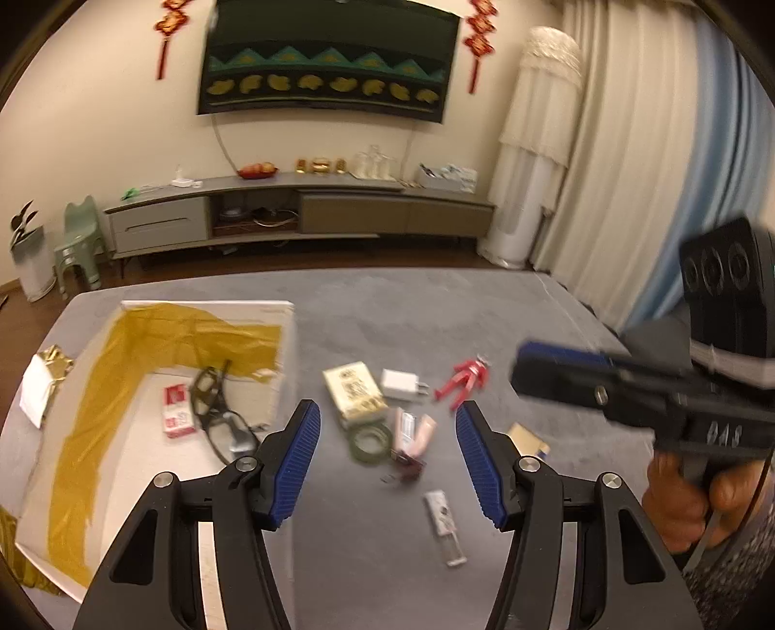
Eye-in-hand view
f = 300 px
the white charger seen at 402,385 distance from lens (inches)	14.2
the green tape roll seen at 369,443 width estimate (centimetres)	4.6
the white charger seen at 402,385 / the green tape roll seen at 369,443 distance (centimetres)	8.4
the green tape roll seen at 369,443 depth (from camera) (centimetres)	31.1
